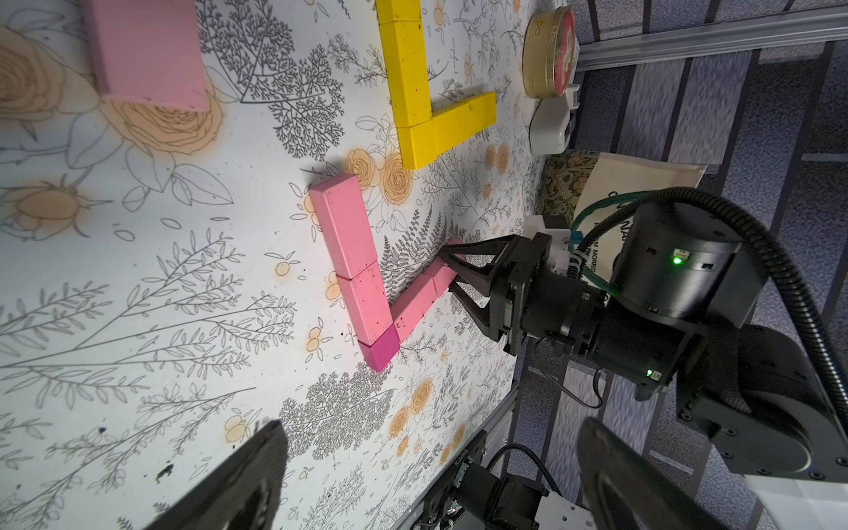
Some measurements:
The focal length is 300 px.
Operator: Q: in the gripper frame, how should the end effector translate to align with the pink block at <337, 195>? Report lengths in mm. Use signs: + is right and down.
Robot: [-56, -40]
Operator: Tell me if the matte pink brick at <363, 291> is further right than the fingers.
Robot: No.
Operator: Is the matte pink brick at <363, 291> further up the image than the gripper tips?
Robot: Yes.
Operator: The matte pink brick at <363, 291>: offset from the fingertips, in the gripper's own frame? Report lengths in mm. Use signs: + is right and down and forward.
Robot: [-47, 27, 122]
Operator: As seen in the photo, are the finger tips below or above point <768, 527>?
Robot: Above.
